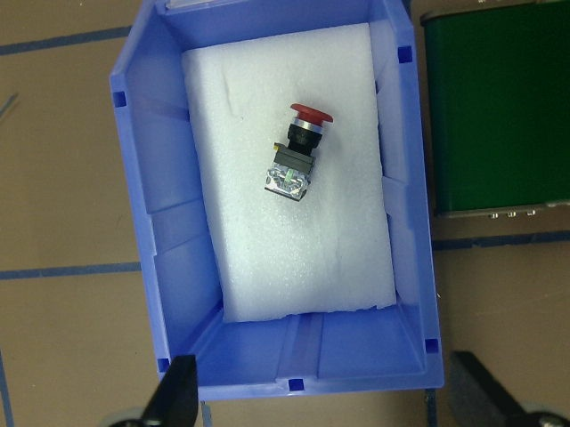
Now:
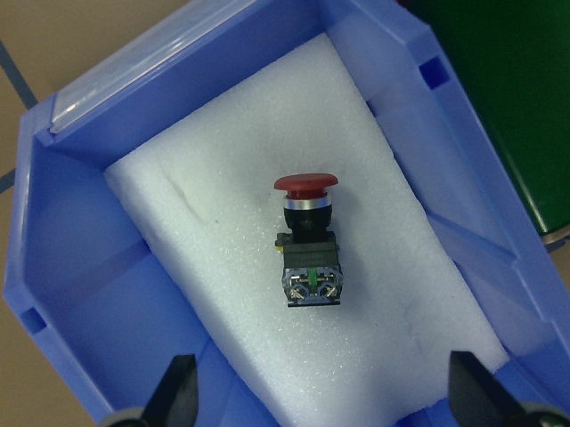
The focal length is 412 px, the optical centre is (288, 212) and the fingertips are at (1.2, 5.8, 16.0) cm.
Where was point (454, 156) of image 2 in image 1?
[400, 113]
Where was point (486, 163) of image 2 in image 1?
[415, 122]
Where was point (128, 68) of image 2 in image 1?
out of view
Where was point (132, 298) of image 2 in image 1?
[169, 135]
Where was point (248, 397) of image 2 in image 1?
[209, 248]
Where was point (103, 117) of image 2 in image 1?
[202, 13]
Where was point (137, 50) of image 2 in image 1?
out of view
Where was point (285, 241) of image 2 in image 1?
[281, 146]
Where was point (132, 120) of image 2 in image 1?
[218, 24]
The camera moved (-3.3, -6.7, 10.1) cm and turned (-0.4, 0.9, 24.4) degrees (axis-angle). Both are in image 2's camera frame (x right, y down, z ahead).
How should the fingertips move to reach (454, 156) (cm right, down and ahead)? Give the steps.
Same point in image 1: (400, 113)
Lens distortion: small
Without the rotation = (400, 113) rotated by (0.4, -0.9, -24.4) degrees = (342, 74)
Parallax in x = 342 - 454 = -112 px
Pixels from centre = 342 - 288 = 54 px
Depth = (focal length * move right - pixels from centre * move ahead) / parallax = (412 * (-3.3) - 54 * 10.1) / (-112) = (-1359.6 - 545.4) / (-112) = -1905 / (-112) = 17.0 cm
Right of the camera = (x - centre x) * depth / focal length = (454 - 288) * 17.0 / 412 = 6.8 cm
Down from the camera = (y - centre y) * depth / focal length = (156 - 212) * 17.0 / 412 = -2.3 cm
Offset = (right, down, depth) - fingertips = (6.8, -2.3, 17.0) - (1.2, 5.8, 16.0) = (5.6, -8.1, 1.0) cm
Between the fingers? no
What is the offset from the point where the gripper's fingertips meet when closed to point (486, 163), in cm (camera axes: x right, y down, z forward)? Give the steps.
Same point in image 1: (415, 122)
Lens distortion: small
Without the rotation = (415, 122) rotated by (0.4, -0.9, -24.4) degrees = (359, 76)
Parallax in x = 359 - 486 = -127 px
Pixels from centre = 359 - 288 = 71 px
Depth = (focal length * move right - pixels from centre * move ahead) / parallax = (412 * (-3.3) - 71 * 10.1) / (-127) = (-1359.6 - 717.1) / (-127) = -2076.7 / (-127) = 16.4 cm
Right of the camera = (x - centre x) * depth / focal length = (486 - 288) * 16.4 / 412 = 7.9 cm
Down from the camera = (y - centre y) * depth / focal length = (163 - 212) * 16.4 / 412 = -2.0 cm
Offset = (right, down, depth) - fingertips = (7.9, -2.0, 16.4) - (1.2, 5.8, 16.0) = (6.7, -7.8, 0.4) cm
Between the fingers? no
